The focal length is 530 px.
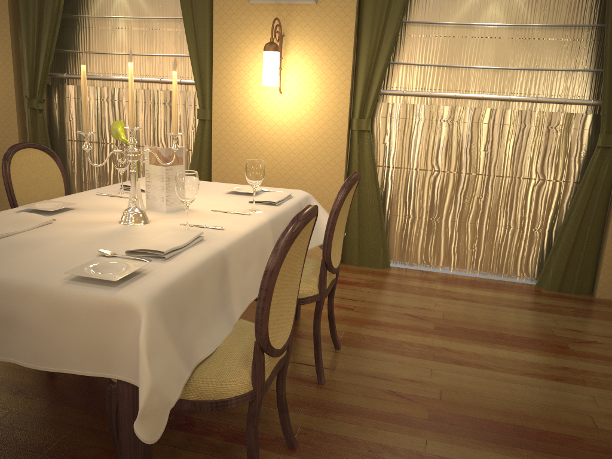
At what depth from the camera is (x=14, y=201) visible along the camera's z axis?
265cm

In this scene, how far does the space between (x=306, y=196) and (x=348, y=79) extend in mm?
1368

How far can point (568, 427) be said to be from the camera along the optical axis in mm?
2191

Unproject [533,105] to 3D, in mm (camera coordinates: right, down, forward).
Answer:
(1619, -883, 3773)

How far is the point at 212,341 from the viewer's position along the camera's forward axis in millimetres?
1640

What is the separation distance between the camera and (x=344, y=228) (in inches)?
102

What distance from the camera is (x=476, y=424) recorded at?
2.18 metres

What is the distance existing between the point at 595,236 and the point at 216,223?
2832mm

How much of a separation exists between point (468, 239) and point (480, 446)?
2219mm

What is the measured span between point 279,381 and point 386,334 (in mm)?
1232

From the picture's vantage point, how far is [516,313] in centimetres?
337

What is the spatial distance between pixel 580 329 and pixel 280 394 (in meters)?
2.16

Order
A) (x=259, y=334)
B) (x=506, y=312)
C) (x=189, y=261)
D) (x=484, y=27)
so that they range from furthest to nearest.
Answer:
1. (x=484, y=27)
2. (x=506, y=312)
3. (x=189, y=261)
4. (x=259, y=334)

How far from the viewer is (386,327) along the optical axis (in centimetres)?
306

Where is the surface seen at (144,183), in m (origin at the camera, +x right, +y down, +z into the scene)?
(-0.86, -0.25, 2.82)

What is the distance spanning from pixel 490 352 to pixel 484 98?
1.88 meters

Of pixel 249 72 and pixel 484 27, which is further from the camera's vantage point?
pixel 249 72

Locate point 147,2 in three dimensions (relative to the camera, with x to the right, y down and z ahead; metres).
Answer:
(-1.30, -1.86, 4.33)

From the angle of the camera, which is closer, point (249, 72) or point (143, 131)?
point (249, 72)

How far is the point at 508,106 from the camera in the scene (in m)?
3.77

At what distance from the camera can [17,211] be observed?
213cm

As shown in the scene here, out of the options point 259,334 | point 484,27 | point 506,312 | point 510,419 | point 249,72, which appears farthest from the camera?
point 249,72

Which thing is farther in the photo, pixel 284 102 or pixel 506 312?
pixel 284 102
